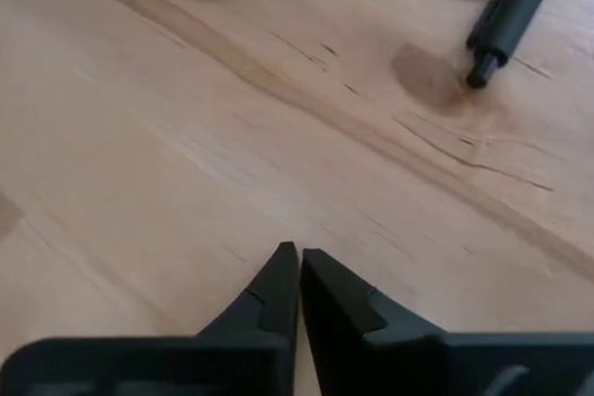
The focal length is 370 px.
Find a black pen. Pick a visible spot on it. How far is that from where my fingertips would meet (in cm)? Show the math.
Where the fingertips would meet: at (305, 258), depth ≈ 10.9 cm
Black pen: at (494, 37), depth ≈ 9.5 cm
Forward = object depth - fingertip depth = 9.5 - 10.9 = -1.4 cm
Right of the fingertips ≈ 4.9 cm
Down from the fingertips ≈ -6.0 cm
Straight-line distance = sqrt(forward^2 + right^2 + down^2) = sqrt((-1.4)^2 + 4.9^2 + (-6.0)^2) = 7.9 cm
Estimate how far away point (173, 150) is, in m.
0.104
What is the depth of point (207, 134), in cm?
10.4
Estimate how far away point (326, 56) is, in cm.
10.5
